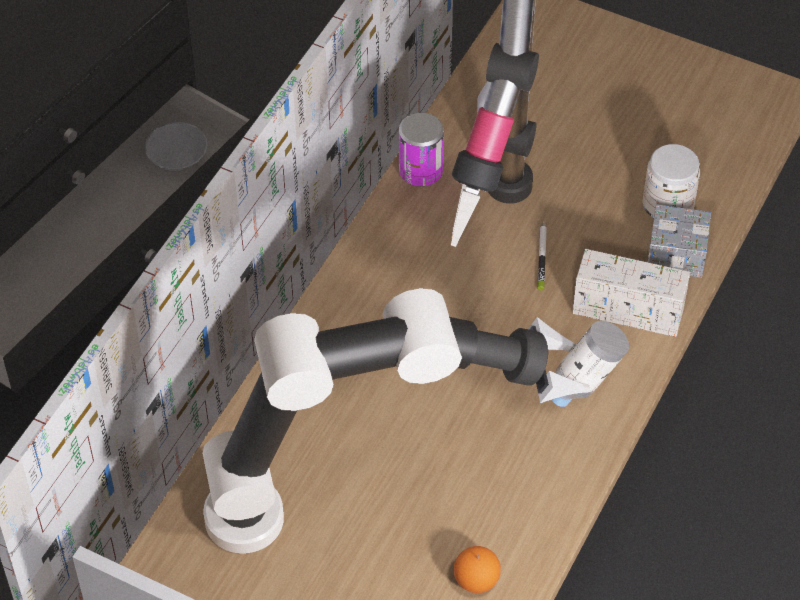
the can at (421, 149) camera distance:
11.1 feet.
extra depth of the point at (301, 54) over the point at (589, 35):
3.0 feet.
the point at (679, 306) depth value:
10.5 feet.
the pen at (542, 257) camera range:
11.0 feet.
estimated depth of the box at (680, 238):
10.9 feet.
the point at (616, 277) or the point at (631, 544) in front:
The point at (616, 277).
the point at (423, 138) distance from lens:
11.1 feet.
